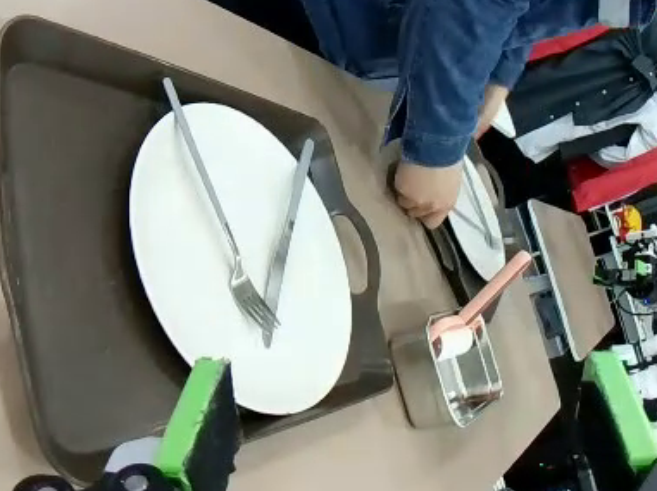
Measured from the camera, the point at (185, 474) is 117 mm away.
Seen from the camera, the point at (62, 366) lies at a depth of 341 mm.
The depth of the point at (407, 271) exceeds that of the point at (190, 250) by 325 mm.
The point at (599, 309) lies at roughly 2548 mm from the camera.
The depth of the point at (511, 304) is 1106 mm.
